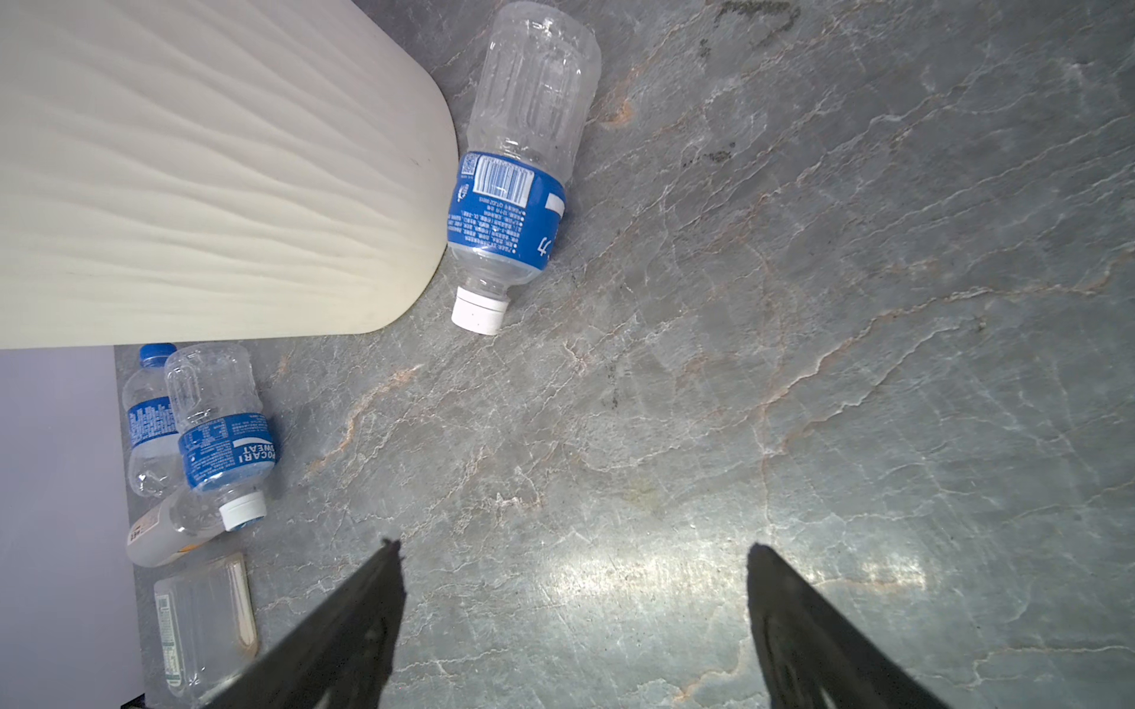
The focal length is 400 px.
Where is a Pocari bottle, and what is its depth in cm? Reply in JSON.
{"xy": [538, 84], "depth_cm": 20.3}
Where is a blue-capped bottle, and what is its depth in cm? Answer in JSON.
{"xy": [155, 474], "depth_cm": 39.7}
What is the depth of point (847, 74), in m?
0.192
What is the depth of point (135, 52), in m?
0.137
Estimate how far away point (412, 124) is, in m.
0.254
